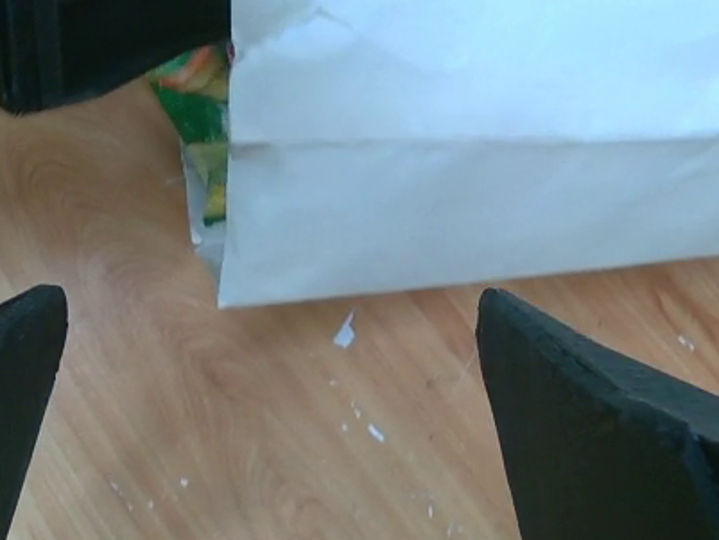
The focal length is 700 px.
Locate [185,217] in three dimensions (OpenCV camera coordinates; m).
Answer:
(-0.073, -0.022, 0.285)

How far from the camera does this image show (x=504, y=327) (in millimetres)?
136

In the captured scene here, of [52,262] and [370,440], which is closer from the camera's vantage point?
[52,262]

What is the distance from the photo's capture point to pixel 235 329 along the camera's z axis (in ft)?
0.933

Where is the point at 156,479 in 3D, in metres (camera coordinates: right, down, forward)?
(-0.078, 0.080, 0.269)

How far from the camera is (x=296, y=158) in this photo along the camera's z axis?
182 mm

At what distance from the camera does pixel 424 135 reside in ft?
0.611

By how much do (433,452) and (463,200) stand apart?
0.427ft

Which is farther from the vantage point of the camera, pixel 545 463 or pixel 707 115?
pixel 707 115

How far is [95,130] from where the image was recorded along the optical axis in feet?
0.919

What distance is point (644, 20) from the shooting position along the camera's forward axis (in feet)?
0.617

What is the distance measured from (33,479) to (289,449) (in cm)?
9.8

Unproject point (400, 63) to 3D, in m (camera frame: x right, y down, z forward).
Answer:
(0.010, -0.052, 0.174)

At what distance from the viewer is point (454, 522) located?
29.6 cm

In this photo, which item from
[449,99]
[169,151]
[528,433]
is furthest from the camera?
[169,151]

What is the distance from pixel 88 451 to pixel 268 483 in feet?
0.231

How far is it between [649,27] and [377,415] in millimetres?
178

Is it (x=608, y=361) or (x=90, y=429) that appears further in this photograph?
(x=90, y=429)

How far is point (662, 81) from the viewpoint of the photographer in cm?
19.8

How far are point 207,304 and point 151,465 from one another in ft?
0.215

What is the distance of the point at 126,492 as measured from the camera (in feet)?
0.870

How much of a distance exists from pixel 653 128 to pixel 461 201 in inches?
2.27

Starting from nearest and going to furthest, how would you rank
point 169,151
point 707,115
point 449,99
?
point 449,99
point 707,115
point 169,151
